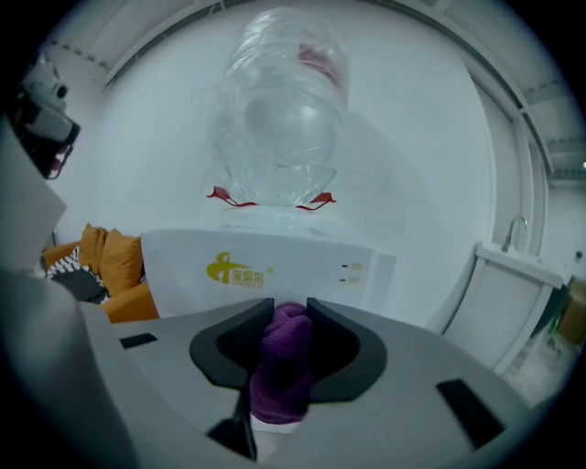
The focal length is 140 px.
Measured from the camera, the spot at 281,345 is 0.081 meters away.
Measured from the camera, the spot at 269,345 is 0.082 meters away.
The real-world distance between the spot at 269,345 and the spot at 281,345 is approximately 0.009 meters.
